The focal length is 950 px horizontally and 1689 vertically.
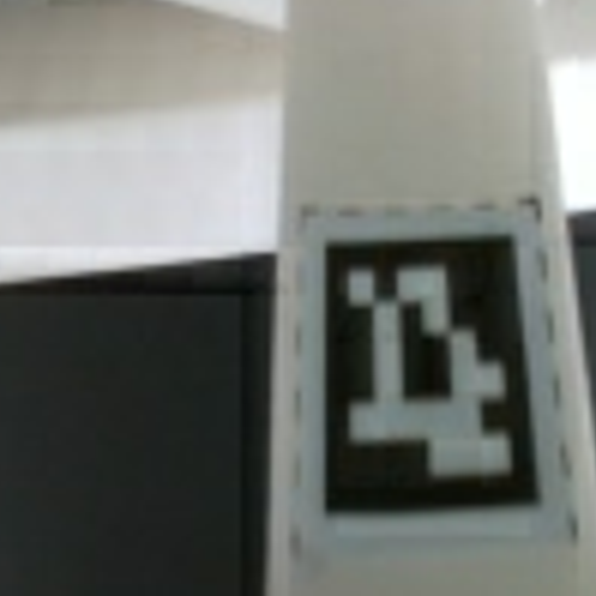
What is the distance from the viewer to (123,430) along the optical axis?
251 mm

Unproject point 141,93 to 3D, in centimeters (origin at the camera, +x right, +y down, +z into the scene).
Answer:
(-2.9, -2.1, 18.2)

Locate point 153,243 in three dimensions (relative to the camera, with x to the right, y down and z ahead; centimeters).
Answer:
(-2.8, -0.6, 19.0)

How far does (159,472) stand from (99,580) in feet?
0.103

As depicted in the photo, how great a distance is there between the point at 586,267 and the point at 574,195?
4.7 centimetres

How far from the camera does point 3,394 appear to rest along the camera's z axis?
248 millimetres

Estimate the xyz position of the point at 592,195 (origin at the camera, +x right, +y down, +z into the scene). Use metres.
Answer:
(0.057, -0.011, 0.182)

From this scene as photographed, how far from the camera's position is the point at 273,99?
6.97 inches

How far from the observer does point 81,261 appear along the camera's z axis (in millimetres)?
192

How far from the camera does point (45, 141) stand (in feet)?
0.600

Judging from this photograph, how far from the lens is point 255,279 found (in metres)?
0.231

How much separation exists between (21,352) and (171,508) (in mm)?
45

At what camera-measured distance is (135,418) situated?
0.817 ft

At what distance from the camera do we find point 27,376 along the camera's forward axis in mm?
246

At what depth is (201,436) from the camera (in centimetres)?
25.1
